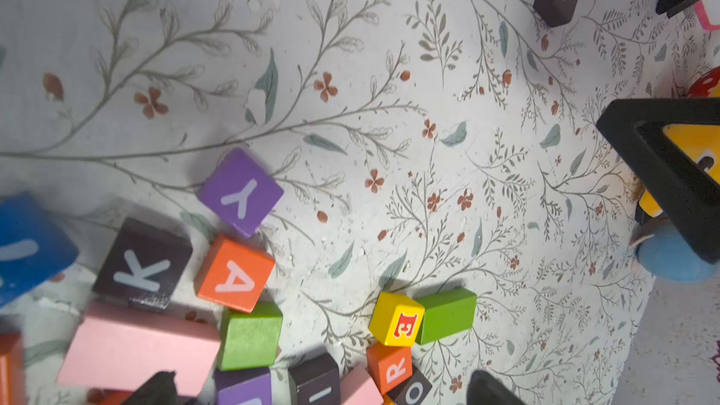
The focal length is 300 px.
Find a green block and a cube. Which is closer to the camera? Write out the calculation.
Green block: at (450, 307), depth ≈ 23.5 cm
Cube: at (234, 271), depth ≈ 14.9 cm
Comparison: 14.9 < 23.5
Answer: cube
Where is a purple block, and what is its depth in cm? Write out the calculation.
Location: (240, 193)
Endpoints: (221, 219), (261, 167)
Size in pixels = √((261 − 221)² + (219 − 167)²) = 66 px
True size ≈ 2.9 cm
Distance from the camera = focal length × true size ÷ size in pixels = 300 × 2.9 ÷ 66 = 13.2 cm
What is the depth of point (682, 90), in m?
0.397
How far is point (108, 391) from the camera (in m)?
0.146
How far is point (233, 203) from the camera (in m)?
0.143
